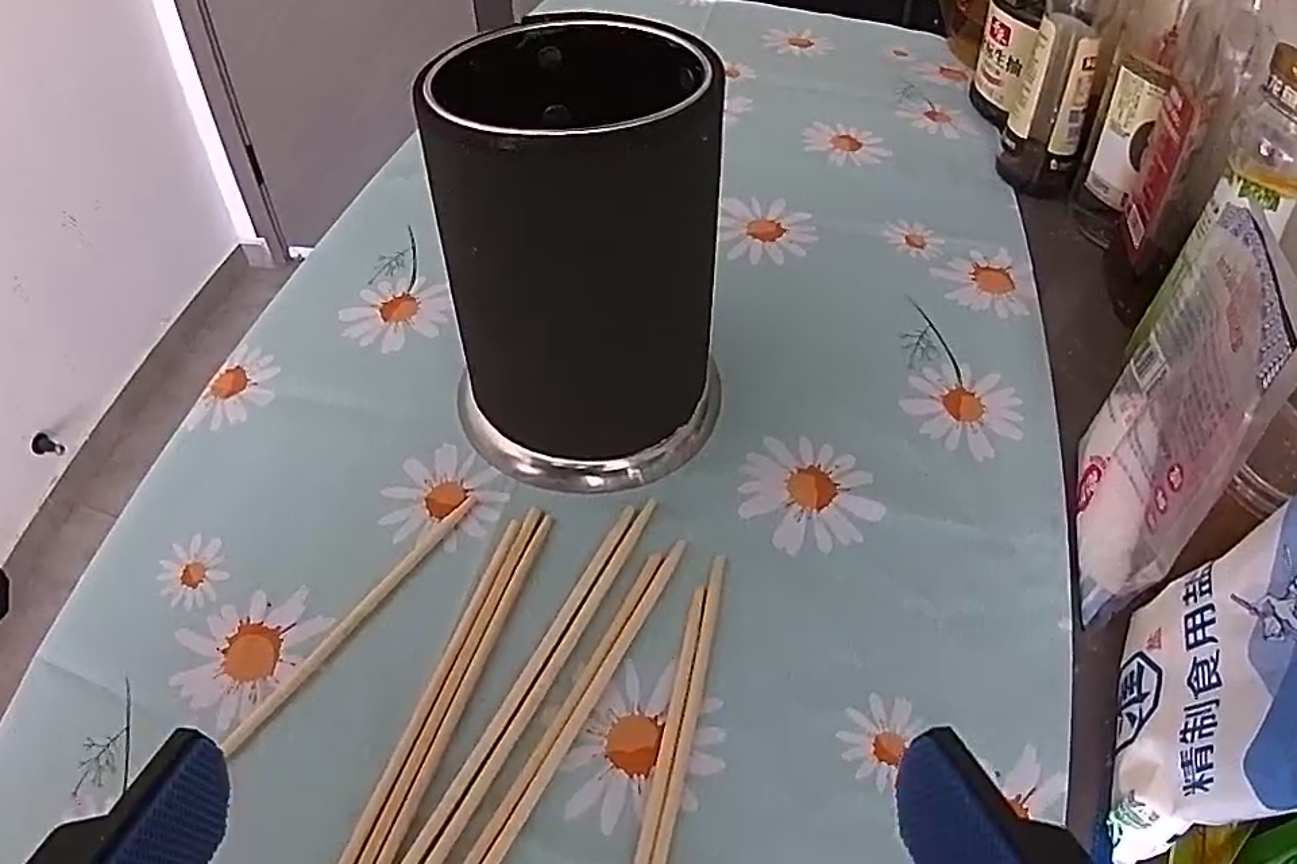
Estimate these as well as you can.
Is the black cylindrical utensil holder's width under 6 centimeters?
(A) No
(B) Yes
Answer:
A
Give me the range from the camera to the black cylindrical utensil holder.
(A) 22.5 centimeters
(B) 32.0 centimeters
Answer:
A
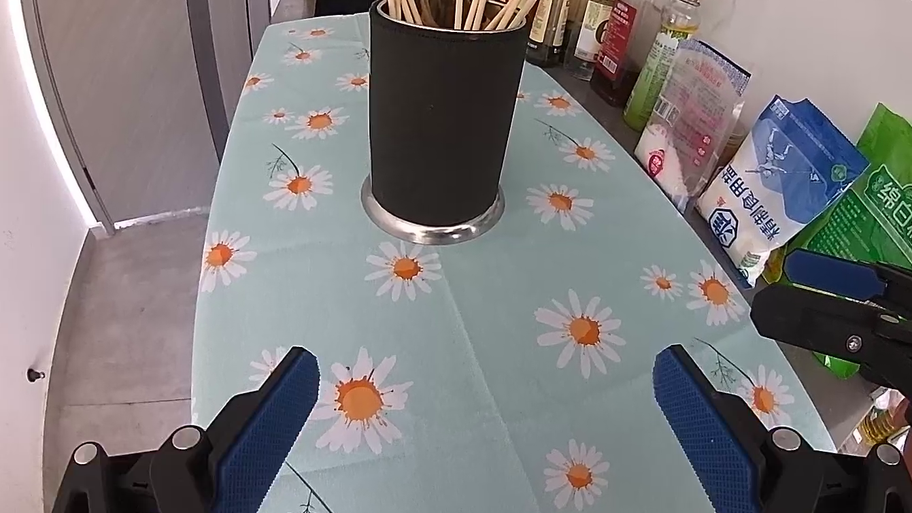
Give me the range from the camera to the black cylindrical utensil holder.
(A) 35.5 centimeters
(B) 23.6 centimeters
Answer:
B
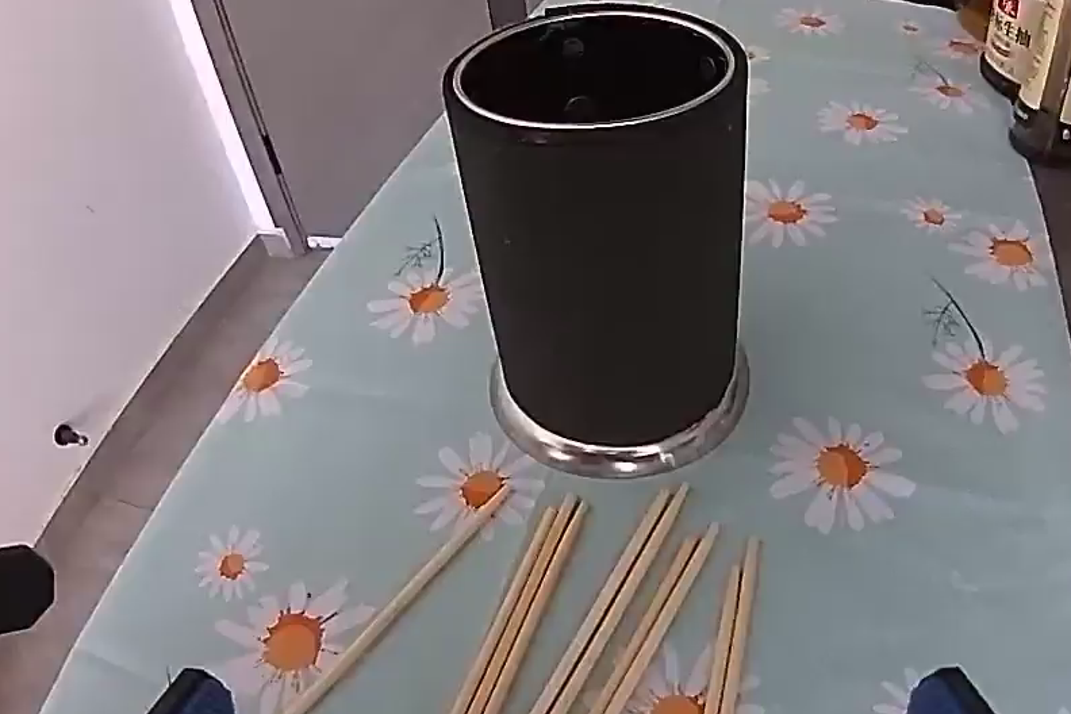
Give me the range from the camera to the black cylindrical utensil holder.
(A) 32.0 centimeters
(B) 101.5 centimeters
(C) 57.0 centimeters
Answer:
A
